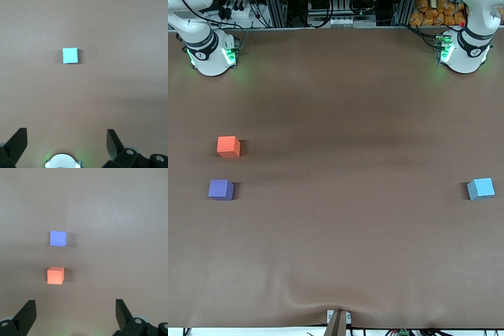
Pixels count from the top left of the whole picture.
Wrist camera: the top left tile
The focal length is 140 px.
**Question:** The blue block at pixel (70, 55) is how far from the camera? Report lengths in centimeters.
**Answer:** About 56.1 cm from the camera.

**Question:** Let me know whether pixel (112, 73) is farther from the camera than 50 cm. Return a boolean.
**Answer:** true

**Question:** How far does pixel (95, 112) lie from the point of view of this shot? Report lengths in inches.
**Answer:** Its depth is about 26.3 in.

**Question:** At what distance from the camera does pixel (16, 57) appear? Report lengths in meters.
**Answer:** Somewhere near 0.604 m.

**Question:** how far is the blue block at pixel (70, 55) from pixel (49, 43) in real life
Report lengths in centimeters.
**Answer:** I get 12.2 cm.

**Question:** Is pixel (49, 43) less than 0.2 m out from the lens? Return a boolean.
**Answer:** false

